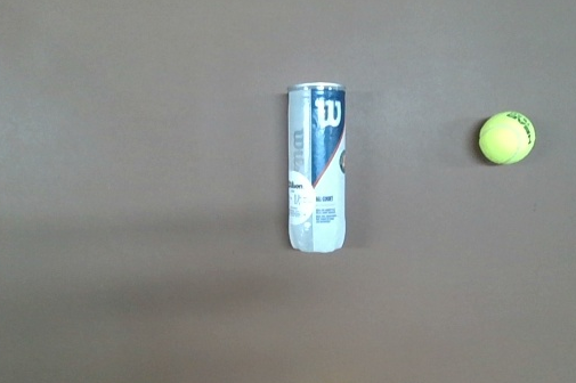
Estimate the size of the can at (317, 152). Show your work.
Physical span ≈ 20.8 cm
Endpoints: (317, 83), (317, 252)
Span in the image = 252 − 83 = 169 px
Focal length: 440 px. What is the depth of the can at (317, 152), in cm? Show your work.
Depth = focal length × physical span ÷ span in the image = 440 × 20.8 ÷ 169 = 54.2 cm
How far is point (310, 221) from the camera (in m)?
0.561
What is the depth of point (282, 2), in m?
0.579
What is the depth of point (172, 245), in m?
0.639
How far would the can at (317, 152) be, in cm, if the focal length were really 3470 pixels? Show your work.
Depth = focal length × physical span ÷ span in the image = 3470 × 20.8 ÷ 169 = 427.1 cm
